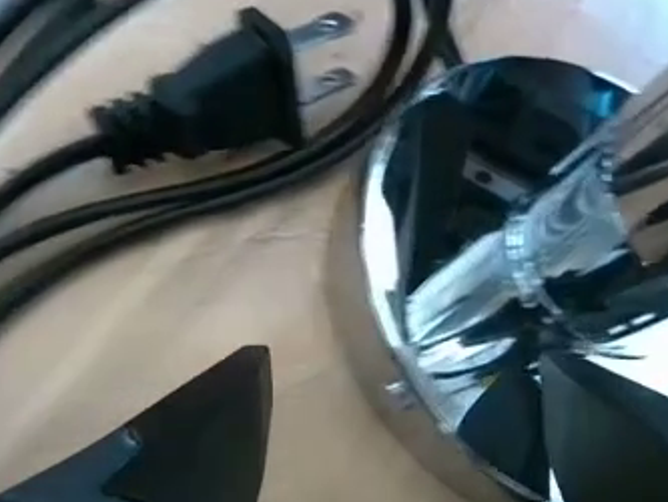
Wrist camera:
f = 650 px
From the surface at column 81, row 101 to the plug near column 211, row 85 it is 3.0 cm.
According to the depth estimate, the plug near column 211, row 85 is 12.2 cm from the camera.
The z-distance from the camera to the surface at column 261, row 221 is 13.1 cm.
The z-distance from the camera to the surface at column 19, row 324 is 11.1 cm.
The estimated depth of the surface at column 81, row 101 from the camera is 13.1 cm.
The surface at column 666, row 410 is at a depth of 7.8 cm.
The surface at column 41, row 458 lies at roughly 10.3 cm from the camera.
